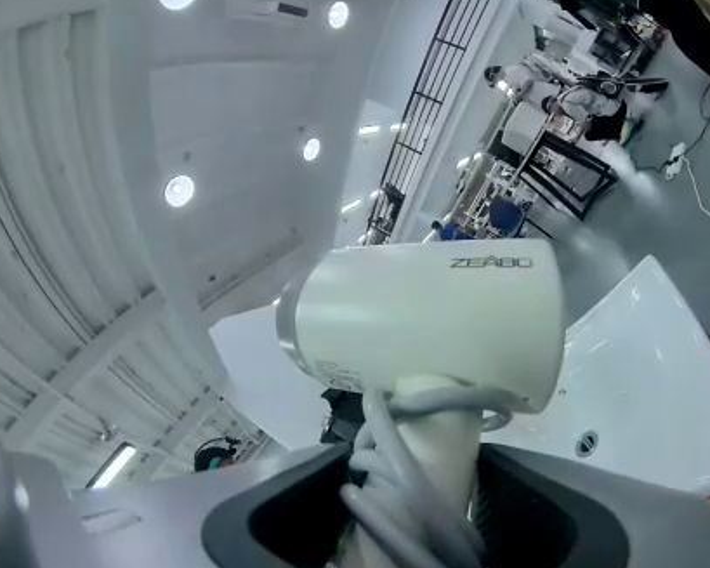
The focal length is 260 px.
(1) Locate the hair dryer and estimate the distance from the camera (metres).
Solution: (426, 320), 0.09 meters
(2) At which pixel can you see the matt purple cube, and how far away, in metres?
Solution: I'd need a view that shows the matt purple cube, and this one doesn't.
